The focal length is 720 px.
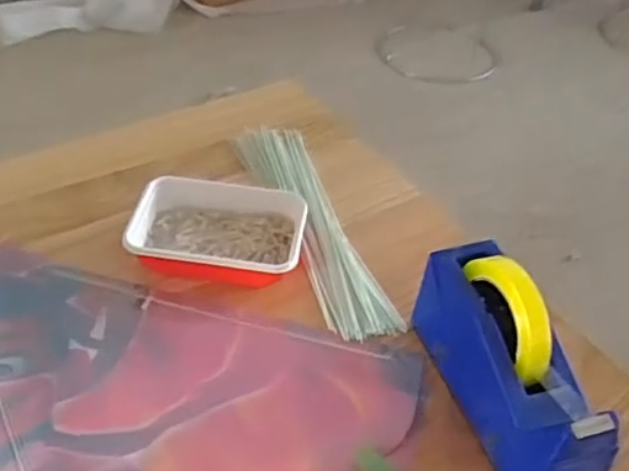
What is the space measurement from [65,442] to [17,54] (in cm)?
162.3

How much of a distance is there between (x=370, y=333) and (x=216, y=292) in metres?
0.151

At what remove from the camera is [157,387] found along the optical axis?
60.6 cm

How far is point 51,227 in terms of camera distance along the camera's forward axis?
2.449 feet

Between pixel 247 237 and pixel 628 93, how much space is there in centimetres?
174.6

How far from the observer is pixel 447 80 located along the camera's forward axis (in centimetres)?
219.1

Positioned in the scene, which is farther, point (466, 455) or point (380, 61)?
point (380, 61)

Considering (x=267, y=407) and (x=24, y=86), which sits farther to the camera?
(x=24, y=86)

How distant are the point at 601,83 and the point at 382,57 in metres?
0.655

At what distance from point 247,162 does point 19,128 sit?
1371 mm

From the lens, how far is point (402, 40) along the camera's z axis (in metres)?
2.241

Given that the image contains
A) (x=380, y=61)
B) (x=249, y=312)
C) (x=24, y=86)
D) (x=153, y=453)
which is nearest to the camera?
(x=153, y=453)

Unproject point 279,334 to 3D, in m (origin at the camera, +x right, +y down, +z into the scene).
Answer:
(-0.032, 0.090, 0.652)

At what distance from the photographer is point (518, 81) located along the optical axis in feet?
6.933

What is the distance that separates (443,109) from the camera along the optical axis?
86.87 inches

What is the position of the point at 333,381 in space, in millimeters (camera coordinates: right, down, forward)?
(16, 126, 621)

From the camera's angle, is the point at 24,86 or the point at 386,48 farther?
the point at 386,48

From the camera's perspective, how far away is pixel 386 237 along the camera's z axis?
2.638 ft

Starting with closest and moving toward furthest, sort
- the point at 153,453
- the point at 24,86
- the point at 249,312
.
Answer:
the point at 153,453 → the point at 249,312 → the point at 24,86

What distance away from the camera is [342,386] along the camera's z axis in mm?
616

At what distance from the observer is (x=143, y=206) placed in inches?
28.20

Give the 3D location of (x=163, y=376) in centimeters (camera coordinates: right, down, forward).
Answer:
(-12.9, 12.1, 61.5)

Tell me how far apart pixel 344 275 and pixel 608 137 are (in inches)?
62.24
